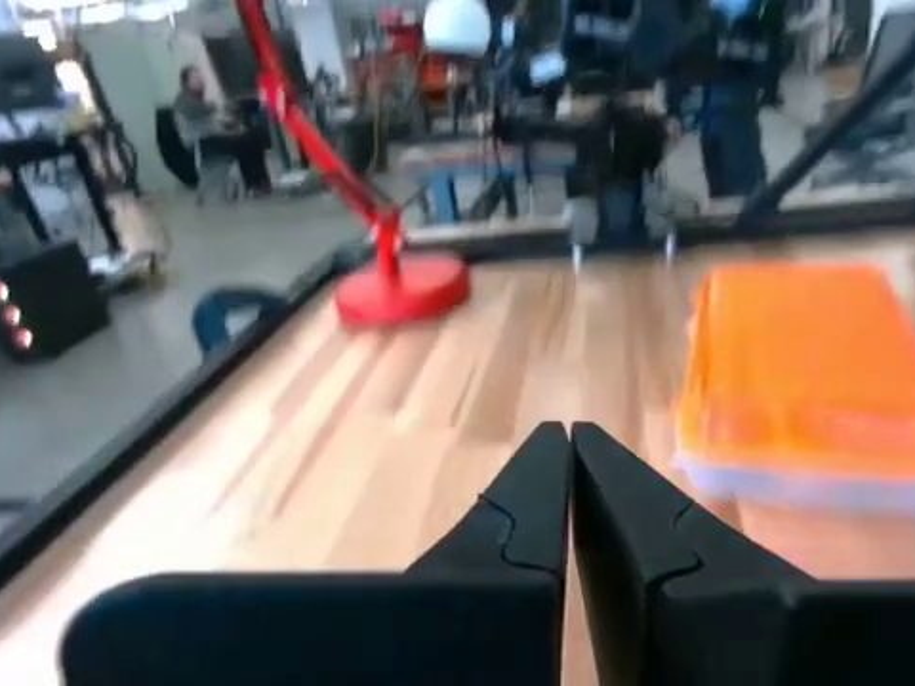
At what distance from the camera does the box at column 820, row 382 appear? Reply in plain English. Roughly 12.7 inches.
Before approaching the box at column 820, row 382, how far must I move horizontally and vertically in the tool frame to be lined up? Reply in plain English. Go 5.8 inches to the right and 2.8 inches down.
